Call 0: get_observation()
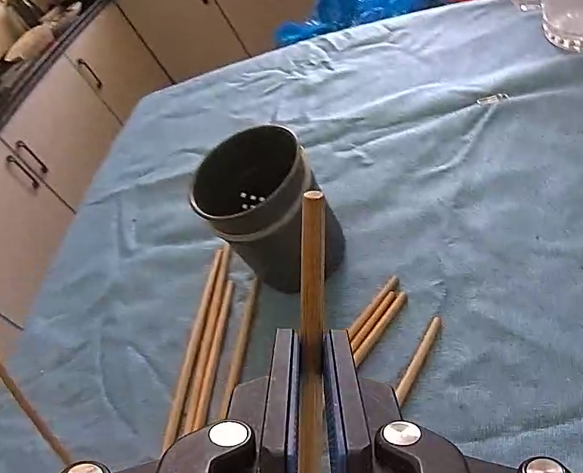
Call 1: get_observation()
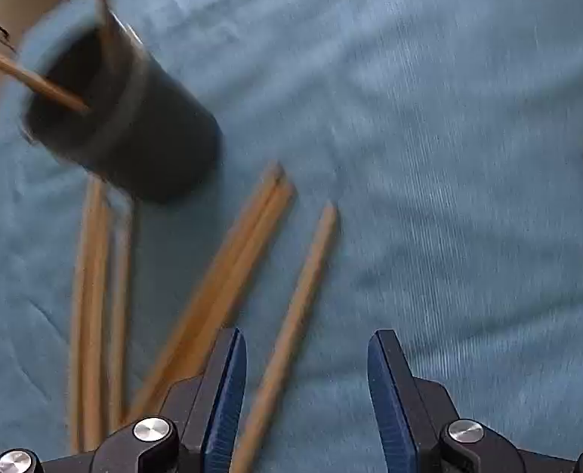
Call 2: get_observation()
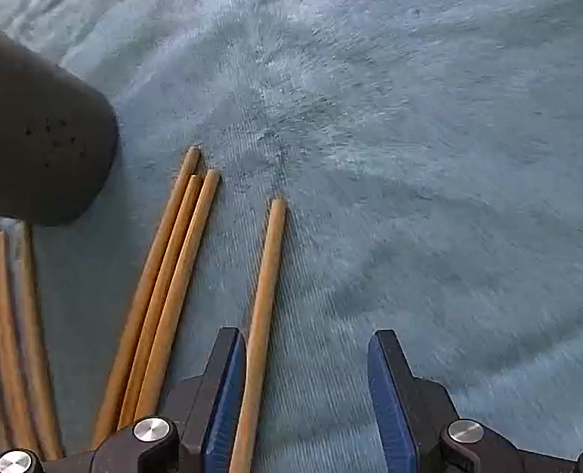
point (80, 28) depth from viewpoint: 23.6 centimeters.
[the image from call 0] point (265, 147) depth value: 32.1 centimeters.
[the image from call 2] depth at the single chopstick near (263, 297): 15.8 centimeters.
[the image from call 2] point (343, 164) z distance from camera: 15.9 centimeters.
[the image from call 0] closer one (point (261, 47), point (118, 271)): Point (118, 271).
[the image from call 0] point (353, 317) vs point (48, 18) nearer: Point (353, 317).
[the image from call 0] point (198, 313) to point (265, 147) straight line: 15.1 centimeters.
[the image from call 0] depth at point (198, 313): 37.8 centimeters.
